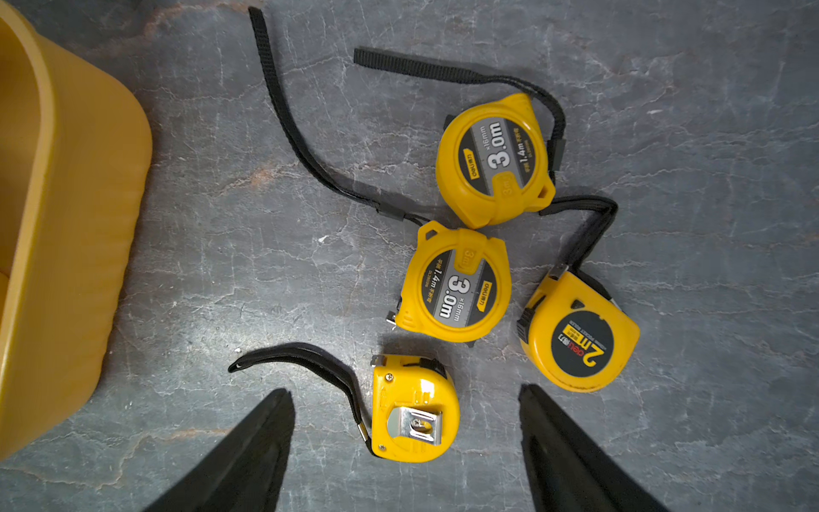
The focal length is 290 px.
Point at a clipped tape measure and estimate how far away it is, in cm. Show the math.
Location: (456, 294)
Opposite edges: (438, 338), (474, 231)
Apparent size = √((474 − 438)² + (338 − 231)²) = 113 px
Physical size ≈ 6.0 cm
Distance = focal length × physical size ÷ apparent size = 290 × 6.0 ÷ 113 = 15.4 cm
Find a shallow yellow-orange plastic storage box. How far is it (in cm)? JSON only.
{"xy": [75, 132], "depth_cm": 14.2}
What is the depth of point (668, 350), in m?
0.188
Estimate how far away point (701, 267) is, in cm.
18.3
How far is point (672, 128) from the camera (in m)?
0.177
